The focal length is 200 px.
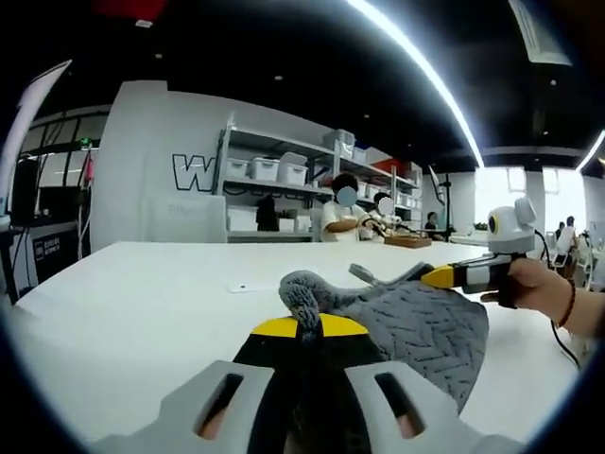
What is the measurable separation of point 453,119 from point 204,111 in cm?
394.4

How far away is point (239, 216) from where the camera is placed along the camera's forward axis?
218.6cm

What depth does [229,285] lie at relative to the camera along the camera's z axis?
1.263ft

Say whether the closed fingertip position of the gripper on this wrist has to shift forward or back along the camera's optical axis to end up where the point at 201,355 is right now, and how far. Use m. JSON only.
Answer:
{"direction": "forward", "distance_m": 0.034}

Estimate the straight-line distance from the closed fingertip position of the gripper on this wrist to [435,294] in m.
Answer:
0.167

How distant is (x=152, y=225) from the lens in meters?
0.814

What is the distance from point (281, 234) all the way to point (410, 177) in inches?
138.67

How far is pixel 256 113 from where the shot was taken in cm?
256.1

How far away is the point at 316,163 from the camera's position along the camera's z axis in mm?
3128

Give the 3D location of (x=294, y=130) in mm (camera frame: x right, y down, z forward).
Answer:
(-187, -1512, 2909)

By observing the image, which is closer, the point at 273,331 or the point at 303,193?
the point at 273,331

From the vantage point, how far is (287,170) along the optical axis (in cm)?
222.6

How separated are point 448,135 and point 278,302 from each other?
4.323 meters

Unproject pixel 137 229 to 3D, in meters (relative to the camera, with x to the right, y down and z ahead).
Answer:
(-2.007, 0.031, 1.752)

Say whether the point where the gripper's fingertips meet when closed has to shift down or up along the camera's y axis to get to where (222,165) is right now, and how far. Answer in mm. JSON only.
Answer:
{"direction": "up", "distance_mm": 662}

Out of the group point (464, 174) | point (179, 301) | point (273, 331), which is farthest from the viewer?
point (464, 174)

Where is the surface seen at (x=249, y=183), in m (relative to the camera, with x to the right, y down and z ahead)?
(-0.628, -0.470, 2.104)

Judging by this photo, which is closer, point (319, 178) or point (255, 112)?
point (255, 112)

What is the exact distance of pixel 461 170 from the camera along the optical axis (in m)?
4.138

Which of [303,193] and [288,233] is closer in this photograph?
[288,233]

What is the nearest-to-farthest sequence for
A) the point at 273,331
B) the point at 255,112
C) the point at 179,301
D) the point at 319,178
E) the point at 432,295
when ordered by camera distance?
the point at 273,331, the point at 432,295, the point at 179,301, the point at 255,112, the point at 319,178

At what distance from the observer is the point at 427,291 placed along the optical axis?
0.643 ft

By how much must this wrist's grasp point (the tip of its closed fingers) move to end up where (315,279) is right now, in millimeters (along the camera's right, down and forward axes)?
(9, -14, 11)

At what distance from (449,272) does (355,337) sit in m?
0.197

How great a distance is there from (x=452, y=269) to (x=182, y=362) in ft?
1.064

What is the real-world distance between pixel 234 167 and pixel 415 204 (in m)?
3.719

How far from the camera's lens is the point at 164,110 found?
1778 mm
